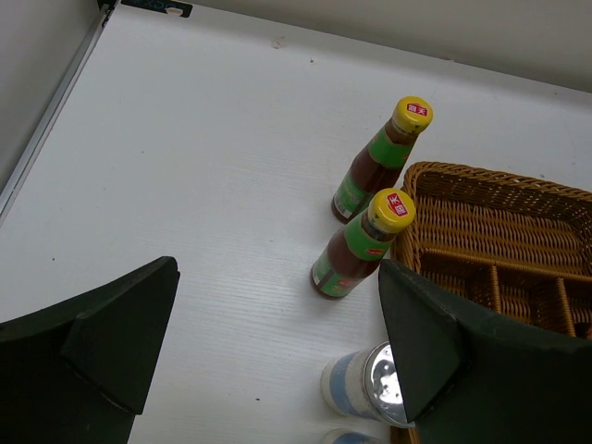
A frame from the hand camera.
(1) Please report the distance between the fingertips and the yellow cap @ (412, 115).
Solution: 22 centimeters
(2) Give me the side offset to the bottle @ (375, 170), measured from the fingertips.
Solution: 9 centimeters right
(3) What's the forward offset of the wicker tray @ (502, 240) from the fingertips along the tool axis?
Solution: 21 centimeters
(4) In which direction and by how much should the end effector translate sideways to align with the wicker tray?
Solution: 29 centimeters right
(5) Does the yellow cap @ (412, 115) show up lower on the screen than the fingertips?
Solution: no
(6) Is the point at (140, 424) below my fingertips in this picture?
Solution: yes
